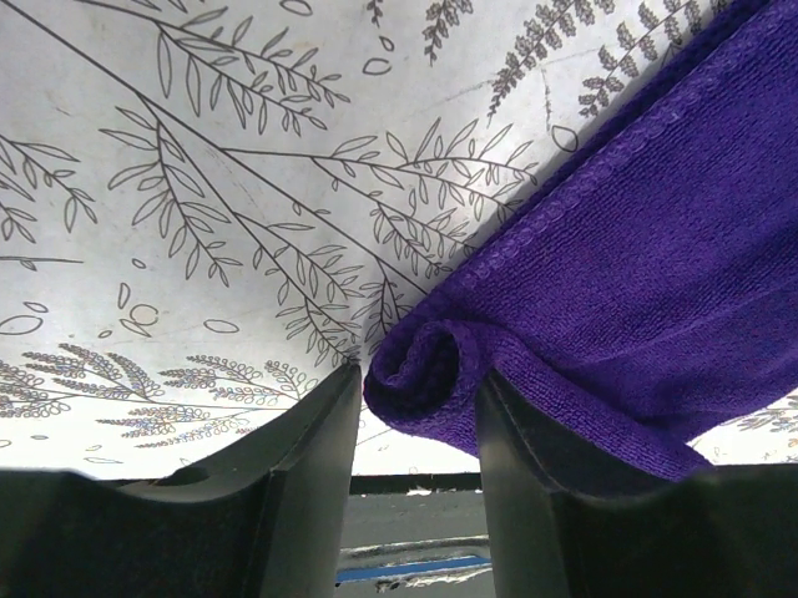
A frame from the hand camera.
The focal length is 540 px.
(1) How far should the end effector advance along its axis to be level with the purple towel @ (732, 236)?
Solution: 0.024 m in the pointing direction.
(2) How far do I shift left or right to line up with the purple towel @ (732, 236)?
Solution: About 0.084 m right, I think.
